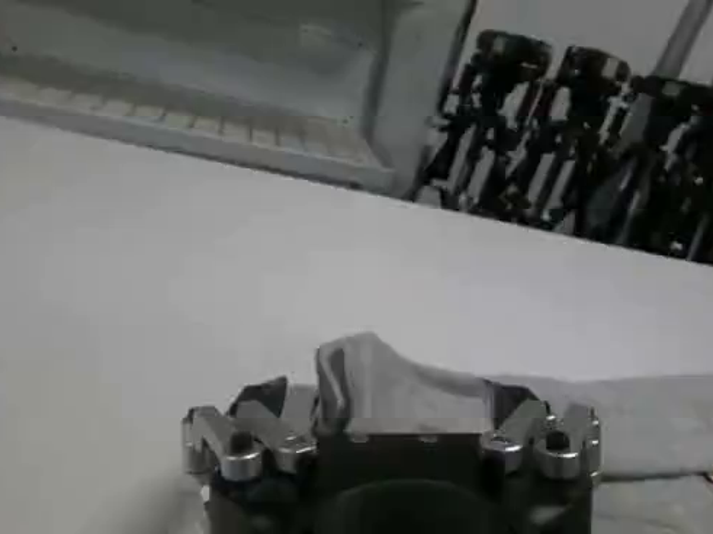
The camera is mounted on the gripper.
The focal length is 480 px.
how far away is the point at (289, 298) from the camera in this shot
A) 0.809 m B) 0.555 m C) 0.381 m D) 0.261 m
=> C
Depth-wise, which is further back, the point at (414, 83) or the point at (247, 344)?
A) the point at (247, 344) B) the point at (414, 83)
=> B
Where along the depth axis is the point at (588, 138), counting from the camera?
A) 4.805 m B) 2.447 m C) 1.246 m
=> C
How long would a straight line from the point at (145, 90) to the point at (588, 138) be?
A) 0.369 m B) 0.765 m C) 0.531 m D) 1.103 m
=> D
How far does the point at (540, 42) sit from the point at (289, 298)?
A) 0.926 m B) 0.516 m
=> A
